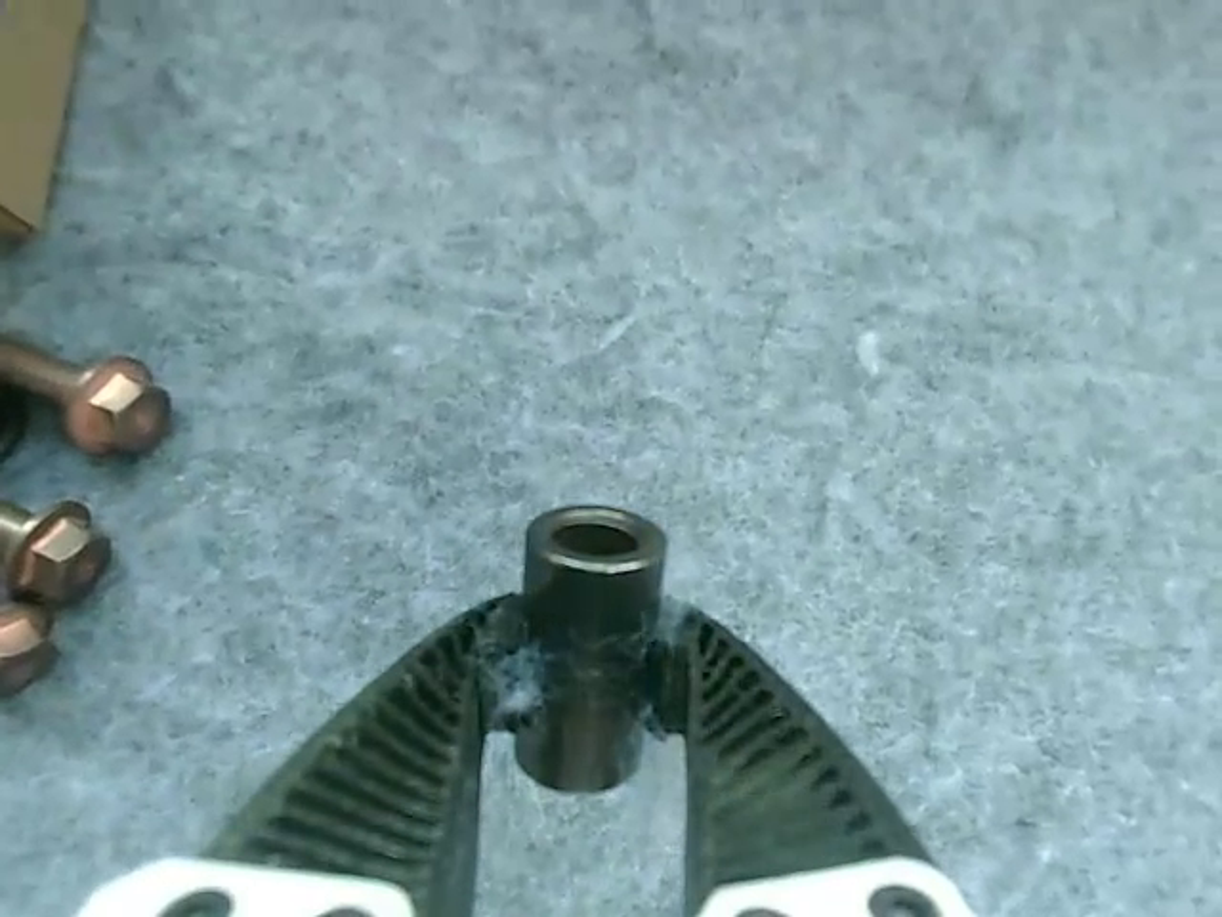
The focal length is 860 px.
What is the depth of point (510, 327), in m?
0.181
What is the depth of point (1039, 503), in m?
0.177
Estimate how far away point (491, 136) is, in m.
0.189
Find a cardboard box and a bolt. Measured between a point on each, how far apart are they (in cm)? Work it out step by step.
Cardboard box: pixel (48, 62), depth: about 17.6 cm
Bolt: pixel (58, 554), depth: about 15.7 cm
Offset in the image plane: about 10.1 cm
Depth offset = 17.6 - 15.7 = 1.9 cm
Straight-line distance = sqrt(offset in the image plane^2 + depth offset^2) = sqrt(10.1^2 + 1.9^2) = 10.3 cm
